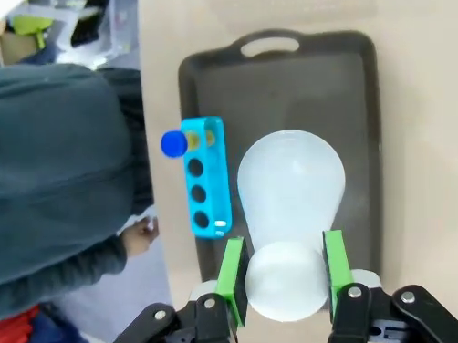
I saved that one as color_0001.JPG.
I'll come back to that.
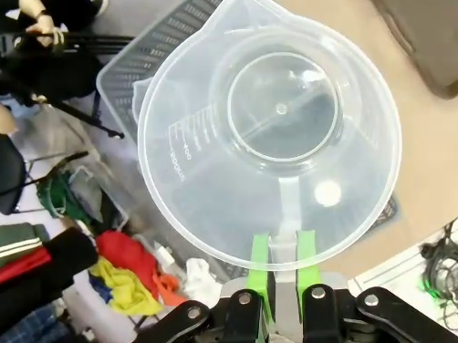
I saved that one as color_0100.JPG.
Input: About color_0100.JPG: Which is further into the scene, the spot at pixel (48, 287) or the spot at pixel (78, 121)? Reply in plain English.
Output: The spot at pixel (78, 121) is the farther one.
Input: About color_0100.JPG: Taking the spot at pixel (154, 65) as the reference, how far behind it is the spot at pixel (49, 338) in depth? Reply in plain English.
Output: The gap is 16.9 inches.
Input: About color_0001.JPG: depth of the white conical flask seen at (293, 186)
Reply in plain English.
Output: Close to 7.7 inches.
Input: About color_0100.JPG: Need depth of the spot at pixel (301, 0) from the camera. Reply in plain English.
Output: 20.3 inches.
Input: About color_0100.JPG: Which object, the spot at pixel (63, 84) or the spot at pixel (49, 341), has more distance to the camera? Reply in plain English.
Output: The spot at pixel (63, 84) is further away.
